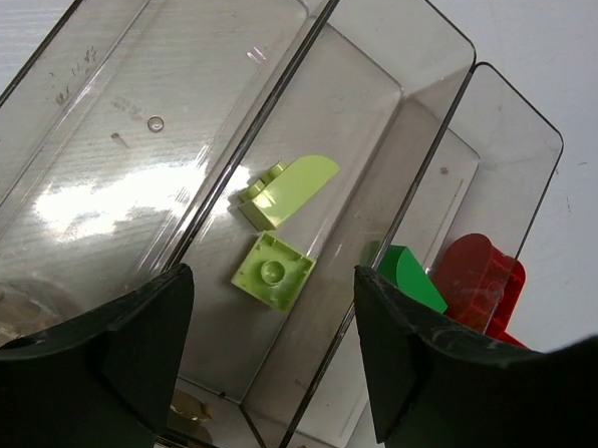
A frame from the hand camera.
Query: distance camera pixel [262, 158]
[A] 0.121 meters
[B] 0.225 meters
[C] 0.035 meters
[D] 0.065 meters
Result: [B] 0.225 meters
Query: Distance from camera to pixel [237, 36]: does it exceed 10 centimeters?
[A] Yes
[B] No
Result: [A] Yes
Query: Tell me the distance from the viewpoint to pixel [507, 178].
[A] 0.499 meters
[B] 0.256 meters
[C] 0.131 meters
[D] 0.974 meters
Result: [B] 0.256 meters
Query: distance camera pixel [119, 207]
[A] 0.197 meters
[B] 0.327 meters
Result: [A] 0.197 meters
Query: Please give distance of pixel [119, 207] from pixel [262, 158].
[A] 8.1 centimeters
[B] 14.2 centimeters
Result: [A] 8.1 centimeters
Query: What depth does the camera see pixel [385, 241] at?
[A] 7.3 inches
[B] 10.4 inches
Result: [A] 7.3 inches
